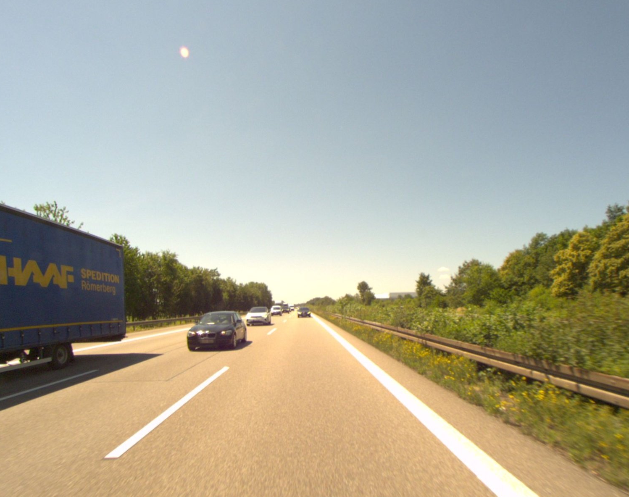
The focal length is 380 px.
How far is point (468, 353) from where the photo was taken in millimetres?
7119

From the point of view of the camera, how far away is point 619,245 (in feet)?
151

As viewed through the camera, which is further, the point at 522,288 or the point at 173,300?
the point at 522,288

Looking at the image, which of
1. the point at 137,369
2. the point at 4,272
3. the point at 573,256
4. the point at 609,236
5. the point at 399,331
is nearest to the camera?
the point at 4,272

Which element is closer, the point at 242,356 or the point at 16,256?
the point at 16,256

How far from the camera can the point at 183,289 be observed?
55.2 m

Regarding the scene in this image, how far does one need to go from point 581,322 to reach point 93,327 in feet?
40.5

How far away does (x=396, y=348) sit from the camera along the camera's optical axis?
10815 mm

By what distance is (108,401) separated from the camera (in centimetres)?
666

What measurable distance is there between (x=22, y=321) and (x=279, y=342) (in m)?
10.3

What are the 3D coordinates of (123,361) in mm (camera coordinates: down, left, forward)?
(3718, 6282, 11871)

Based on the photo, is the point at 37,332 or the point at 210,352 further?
the point at 210,352

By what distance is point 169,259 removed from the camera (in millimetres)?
49352

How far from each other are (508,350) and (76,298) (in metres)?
11.1

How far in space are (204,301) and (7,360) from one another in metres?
56.0

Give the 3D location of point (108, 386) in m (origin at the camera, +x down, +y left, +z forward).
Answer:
(3.09, 4.65, 8.04)

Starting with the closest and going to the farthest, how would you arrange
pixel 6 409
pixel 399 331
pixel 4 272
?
pixel 6 409 → pixel 4 272 → pixel 399 331

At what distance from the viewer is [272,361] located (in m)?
11.2

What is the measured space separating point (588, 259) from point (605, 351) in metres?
58.2

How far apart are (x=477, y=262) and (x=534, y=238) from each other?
9902 millimetres

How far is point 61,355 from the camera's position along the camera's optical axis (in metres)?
10.1

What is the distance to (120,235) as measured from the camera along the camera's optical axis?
129 feet

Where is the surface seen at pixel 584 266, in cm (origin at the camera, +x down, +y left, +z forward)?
(293, -3708, 5421)
